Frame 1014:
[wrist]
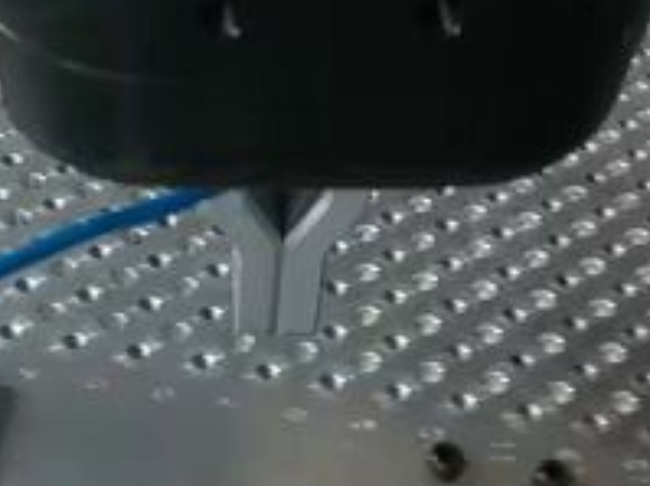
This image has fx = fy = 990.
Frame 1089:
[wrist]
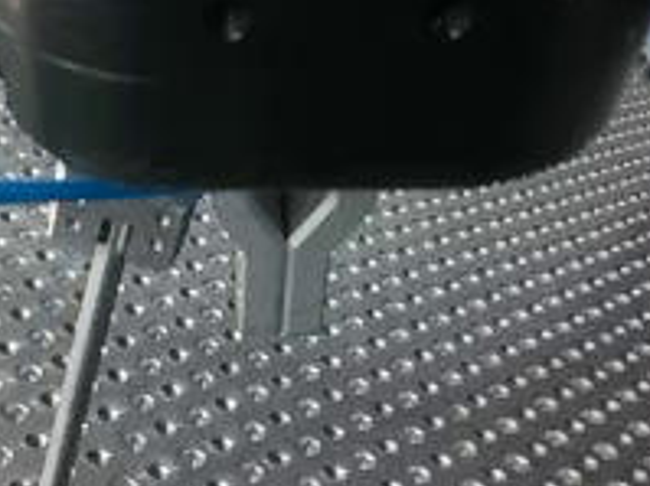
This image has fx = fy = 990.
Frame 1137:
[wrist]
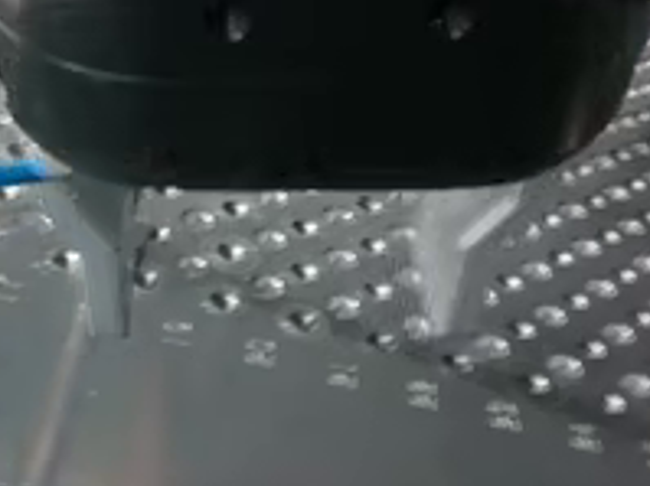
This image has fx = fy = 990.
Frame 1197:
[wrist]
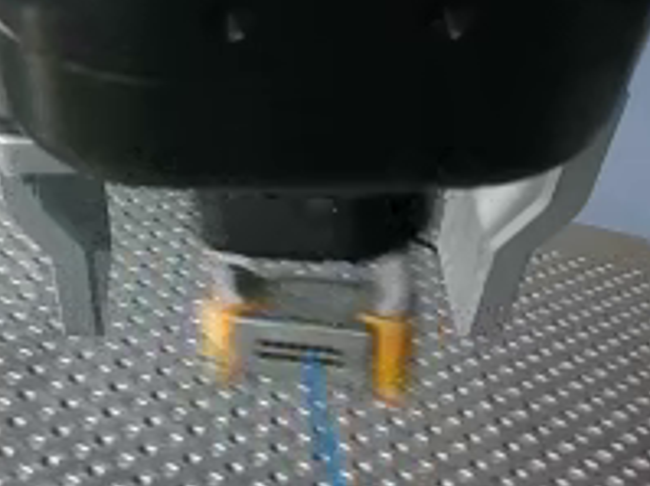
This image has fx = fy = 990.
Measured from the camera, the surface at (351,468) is 47.0 centimetres away.
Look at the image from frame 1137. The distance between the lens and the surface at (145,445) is 19.5 centimetres.
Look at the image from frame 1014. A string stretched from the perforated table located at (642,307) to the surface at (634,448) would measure 6.2 centimetres.
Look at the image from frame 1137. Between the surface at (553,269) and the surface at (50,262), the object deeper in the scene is the surface at (553,269).
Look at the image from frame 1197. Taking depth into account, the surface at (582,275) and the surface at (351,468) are 32.2 centimetres apart.
